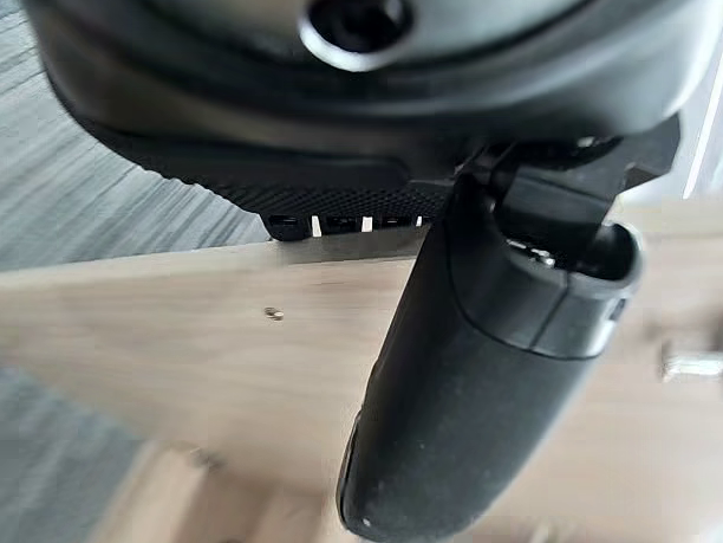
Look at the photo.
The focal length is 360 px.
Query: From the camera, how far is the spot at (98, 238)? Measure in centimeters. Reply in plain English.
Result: Measured from the camera, the spot at (98, 238) is 70.0 centimeters away.
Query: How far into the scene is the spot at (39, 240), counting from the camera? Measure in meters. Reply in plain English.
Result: Looking through the camera, the spot at (39, 240) is about 0.626 meters away.
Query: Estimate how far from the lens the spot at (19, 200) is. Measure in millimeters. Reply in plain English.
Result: The distance between the lens and the spot at (19, 200) is 609 millimeters.
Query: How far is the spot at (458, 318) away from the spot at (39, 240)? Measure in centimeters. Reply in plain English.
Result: The real-world distance between the spot at (458, 318) and the spot at (39, 240) is approximately 79.5 centimeters.
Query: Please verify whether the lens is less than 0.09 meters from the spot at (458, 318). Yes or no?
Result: Yes
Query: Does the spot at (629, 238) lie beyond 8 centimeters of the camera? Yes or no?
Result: No
